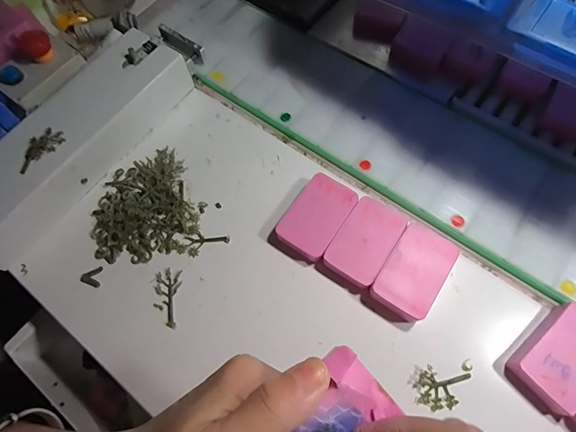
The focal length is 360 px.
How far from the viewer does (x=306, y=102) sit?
37.3cm

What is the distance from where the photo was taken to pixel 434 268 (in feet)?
0.939

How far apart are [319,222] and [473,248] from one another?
136 millimetres

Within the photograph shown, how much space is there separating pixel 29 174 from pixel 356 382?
0.319m

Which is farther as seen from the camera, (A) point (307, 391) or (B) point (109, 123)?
(B) point (109, 123)

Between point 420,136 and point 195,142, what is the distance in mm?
223

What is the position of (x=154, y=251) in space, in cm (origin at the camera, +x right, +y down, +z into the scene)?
(-12.0, 3.2, 32.1)

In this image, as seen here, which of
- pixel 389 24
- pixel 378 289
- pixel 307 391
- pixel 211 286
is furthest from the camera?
pixel 389 24

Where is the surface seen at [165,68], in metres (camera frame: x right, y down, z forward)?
(-0.120, -0.144, 0.348)

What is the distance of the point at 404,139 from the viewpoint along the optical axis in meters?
0.344

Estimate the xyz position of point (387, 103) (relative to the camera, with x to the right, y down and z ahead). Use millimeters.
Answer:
(102, -115, 365)

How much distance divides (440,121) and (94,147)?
0.333 m

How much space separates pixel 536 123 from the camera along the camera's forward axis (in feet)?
1.169

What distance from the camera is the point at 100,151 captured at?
1.104ft

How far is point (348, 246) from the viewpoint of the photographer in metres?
0.298

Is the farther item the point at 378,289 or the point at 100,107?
the point at 100,107

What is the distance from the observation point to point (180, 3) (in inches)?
17.66

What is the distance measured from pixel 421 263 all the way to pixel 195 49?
30.8cm

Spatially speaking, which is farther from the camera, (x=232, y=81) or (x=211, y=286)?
(x=232, y=81)

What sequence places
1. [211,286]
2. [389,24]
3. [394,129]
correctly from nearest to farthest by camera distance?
[211,286]
[394,129]
[389,24]

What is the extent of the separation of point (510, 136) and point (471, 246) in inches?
5.05

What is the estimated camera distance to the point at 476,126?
35.6 centimetres

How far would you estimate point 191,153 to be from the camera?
1.184ft
